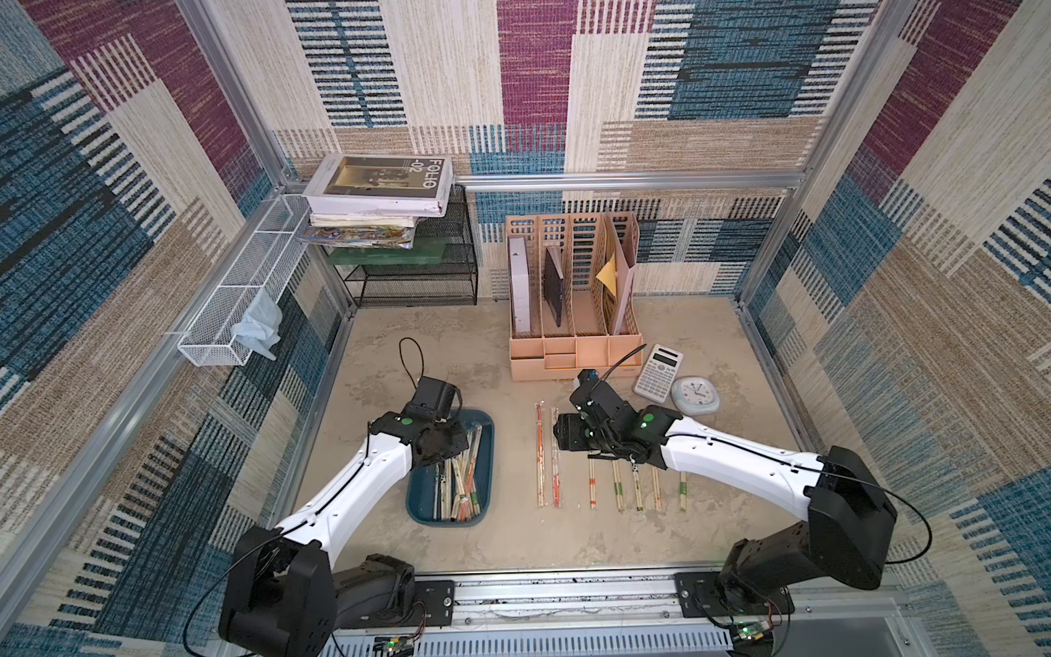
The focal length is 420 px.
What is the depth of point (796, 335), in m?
1.050
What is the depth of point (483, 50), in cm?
76.4
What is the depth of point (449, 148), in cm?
91.4
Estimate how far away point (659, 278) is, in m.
1.236
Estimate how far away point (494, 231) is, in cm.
109.9
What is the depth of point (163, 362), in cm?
61.1
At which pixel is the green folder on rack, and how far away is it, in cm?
(419, 253), 97.0 cm
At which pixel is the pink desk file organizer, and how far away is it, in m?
(573, 304), 1.202 m
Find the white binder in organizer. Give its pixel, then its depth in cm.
(520, 271), 100.9 cm
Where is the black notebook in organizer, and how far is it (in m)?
(553, 262), 1.073 m
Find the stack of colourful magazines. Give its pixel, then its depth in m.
(402, 236), 0.817 m
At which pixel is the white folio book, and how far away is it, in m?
(339, 184), 0.842 m
